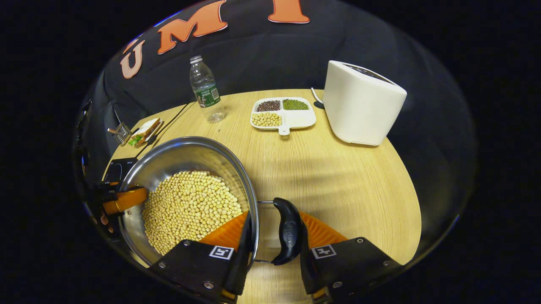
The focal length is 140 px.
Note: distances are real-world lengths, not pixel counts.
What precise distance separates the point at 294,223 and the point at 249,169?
0.156 metres

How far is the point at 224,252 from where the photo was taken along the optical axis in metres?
0.066

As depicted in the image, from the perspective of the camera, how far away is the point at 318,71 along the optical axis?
41.8 cm

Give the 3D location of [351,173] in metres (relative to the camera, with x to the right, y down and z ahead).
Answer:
(0.153, 0.017, 0.222)

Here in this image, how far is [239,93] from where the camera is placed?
0.487 m

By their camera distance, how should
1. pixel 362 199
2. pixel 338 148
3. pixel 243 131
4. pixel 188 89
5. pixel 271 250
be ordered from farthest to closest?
pixel 188 89
pixel 243 131
pixel 338 148
pixel 362 199
pixel 271 250

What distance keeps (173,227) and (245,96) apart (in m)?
0.504

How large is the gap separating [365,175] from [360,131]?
99 millimetres

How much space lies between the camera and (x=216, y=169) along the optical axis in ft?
0.684

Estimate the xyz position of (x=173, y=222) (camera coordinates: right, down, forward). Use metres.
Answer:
(-0.156, 0.108, 0.171)

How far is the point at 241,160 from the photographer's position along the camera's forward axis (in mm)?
263

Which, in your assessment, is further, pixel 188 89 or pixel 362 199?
pixel 188 89

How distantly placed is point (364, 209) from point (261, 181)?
7.27 inches

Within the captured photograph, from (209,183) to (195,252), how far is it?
160 mm

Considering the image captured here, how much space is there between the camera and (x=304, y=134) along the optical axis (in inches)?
11.66

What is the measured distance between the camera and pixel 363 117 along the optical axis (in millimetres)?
199

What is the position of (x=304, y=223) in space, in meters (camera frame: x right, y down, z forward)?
(0.033, 0.060, 0.114)

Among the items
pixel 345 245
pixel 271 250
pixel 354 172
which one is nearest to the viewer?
pixel 345 245

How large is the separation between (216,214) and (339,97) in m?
0.313

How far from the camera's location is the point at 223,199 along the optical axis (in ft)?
0.637

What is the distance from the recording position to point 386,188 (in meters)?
0.191

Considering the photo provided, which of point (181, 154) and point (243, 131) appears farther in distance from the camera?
point (243, 131)

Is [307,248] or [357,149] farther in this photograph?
[357,149]
